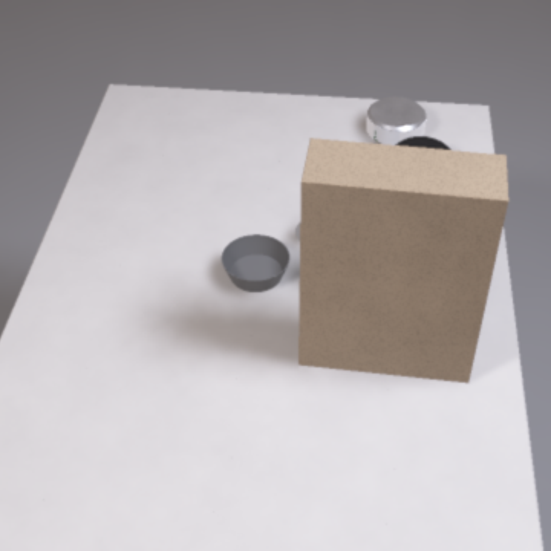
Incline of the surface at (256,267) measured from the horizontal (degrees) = 0
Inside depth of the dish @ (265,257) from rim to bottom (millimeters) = 25
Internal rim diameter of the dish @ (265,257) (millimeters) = 80
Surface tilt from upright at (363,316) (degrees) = 0
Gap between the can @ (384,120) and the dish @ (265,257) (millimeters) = 275
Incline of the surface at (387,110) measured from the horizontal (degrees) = 0
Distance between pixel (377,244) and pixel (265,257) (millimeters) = 285
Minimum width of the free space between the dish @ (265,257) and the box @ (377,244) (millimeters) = 57
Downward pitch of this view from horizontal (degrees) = 44
